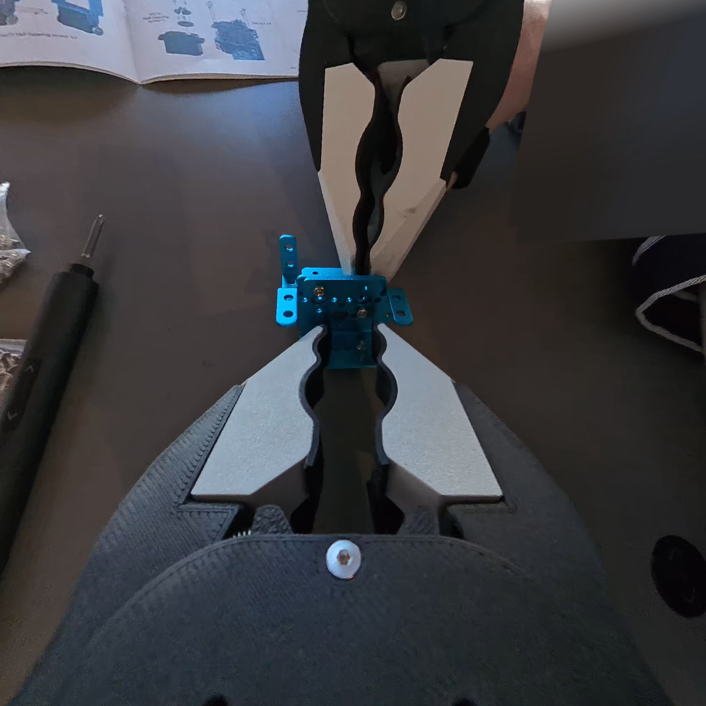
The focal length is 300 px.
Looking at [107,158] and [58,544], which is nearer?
[58,544]

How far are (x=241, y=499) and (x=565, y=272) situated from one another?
23.7 centimetres

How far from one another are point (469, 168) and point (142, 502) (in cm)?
18.4

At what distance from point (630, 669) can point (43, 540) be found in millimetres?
182

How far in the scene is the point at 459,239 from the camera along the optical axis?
0.650 feet

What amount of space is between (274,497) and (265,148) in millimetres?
217

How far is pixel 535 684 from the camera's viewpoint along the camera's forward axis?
3.8cm

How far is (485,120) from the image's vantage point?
0.116m

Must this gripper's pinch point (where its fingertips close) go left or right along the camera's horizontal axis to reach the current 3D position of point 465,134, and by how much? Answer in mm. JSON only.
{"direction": "right", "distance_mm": 46}

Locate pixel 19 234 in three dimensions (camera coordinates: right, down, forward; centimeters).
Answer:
(-17.3, -6.2, 15.4)

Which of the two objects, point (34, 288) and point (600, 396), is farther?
point (600, 396)

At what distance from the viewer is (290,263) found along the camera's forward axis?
154mm

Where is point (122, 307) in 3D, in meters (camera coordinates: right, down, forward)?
(-0.117, -0.023, 0.151)

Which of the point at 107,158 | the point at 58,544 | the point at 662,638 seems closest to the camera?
the point at 58,544

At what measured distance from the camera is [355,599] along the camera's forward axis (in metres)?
0.046

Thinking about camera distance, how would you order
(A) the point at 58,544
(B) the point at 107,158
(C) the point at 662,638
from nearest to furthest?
(A) the point at 58,544
(C) the point at 662,638
(B) the point at 107,158

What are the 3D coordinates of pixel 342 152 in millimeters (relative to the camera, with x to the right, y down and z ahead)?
(-5, -91, 135)

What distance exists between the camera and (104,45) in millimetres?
193

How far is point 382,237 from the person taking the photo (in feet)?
0.448

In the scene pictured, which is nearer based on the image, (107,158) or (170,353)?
(170,353)

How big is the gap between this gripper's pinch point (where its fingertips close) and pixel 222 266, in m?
0.082

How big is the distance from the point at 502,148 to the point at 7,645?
38.1 centimetres

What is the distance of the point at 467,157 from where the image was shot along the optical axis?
5.61 inches

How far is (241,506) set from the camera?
0.206 ft

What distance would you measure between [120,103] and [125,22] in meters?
0.077

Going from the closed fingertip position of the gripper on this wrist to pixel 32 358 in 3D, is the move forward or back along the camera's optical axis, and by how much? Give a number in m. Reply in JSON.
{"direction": "back", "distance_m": 0.030}

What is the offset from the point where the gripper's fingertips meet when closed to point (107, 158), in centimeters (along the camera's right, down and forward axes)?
(-14.5, -10.1, 2.3)
